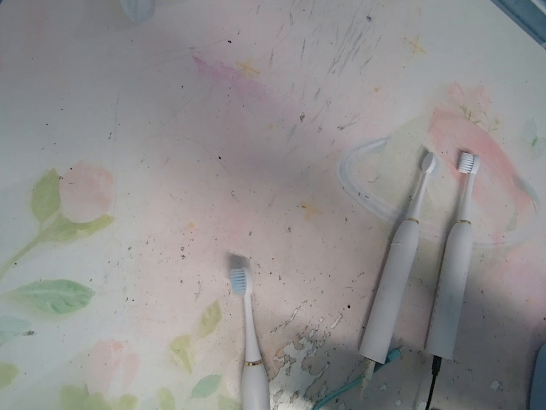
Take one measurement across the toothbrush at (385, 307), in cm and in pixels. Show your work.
Real size ≈ 24.9 cm
Edge pixels: (360, 394), (432, 152)
Apparent size = √((432 - 360)² + (394 - 152)²) = 252 px
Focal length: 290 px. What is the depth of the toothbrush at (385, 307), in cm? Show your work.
Distance from the camera = focal length × real size / apparent size = 290 × 24.9 / 252 = 28.7 cm
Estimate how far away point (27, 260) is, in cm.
22.4
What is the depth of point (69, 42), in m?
0.240
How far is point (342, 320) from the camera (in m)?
0.287
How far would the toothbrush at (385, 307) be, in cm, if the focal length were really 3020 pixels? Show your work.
Distance from the camera = focal length × real size / apparent size = 3020 × 24.9 / 252 = 298.4 cm
